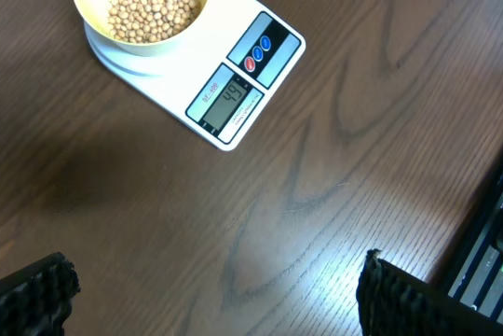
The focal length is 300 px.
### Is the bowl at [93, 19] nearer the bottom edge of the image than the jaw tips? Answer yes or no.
no

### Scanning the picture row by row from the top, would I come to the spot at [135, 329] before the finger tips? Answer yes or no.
no

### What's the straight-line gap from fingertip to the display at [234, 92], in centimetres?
about 24.5 centimetres

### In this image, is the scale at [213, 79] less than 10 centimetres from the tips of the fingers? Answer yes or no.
no

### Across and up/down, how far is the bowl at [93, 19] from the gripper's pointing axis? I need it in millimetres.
109 millimetres left; 73 millimetres up

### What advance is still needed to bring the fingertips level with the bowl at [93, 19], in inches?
about 8.7 inches

